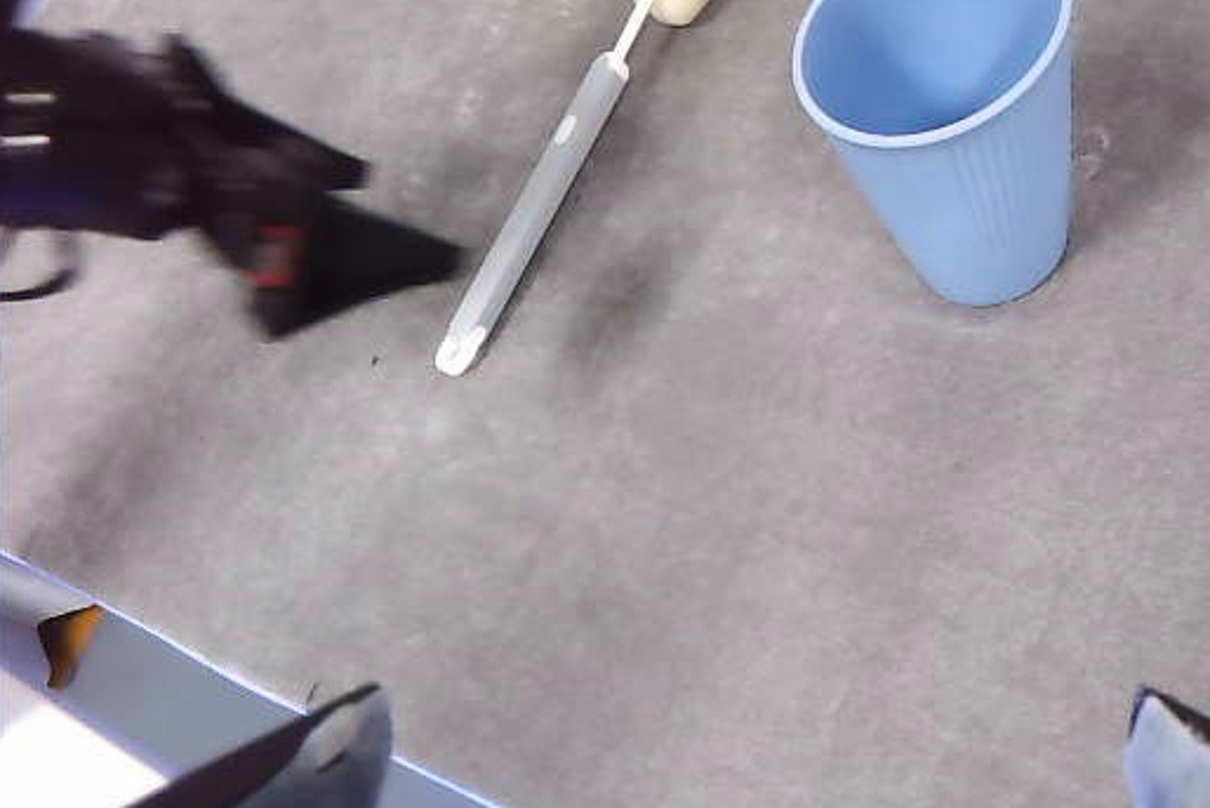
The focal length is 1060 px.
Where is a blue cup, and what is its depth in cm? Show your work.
Pixel: (931, 50)
Endpoints: (820, 126), (1069, 126)
Size in the image = 1069 - 820 = 249 px
Actual size ≈ 7.7 cm
Depth = focal length * actual size / size in the image = 1060 * 7.7 / 249 = 32.8 cm
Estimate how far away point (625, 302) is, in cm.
45.3
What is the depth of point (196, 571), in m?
0.48
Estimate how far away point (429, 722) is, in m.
0.41
